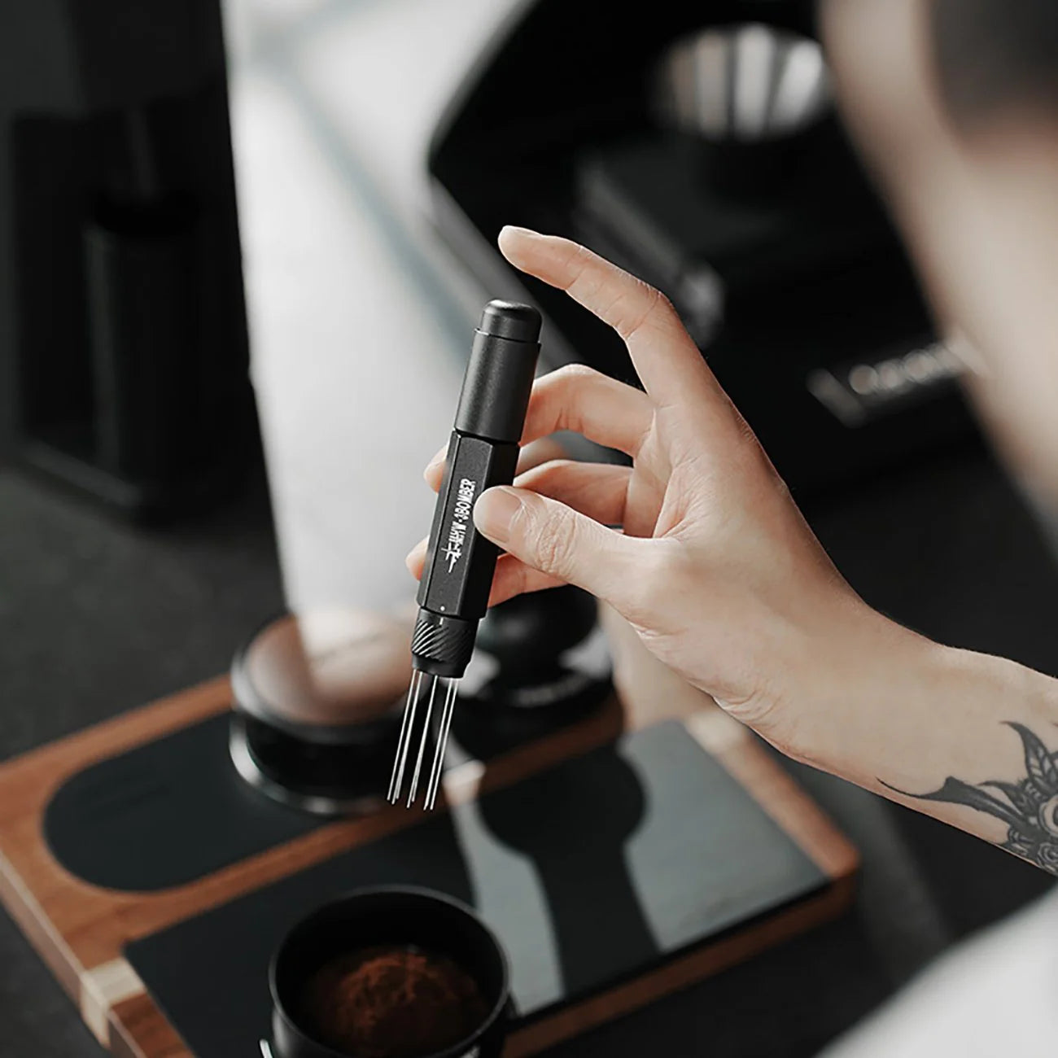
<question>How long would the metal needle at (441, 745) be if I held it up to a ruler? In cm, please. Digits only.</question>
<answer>3.7</answer>
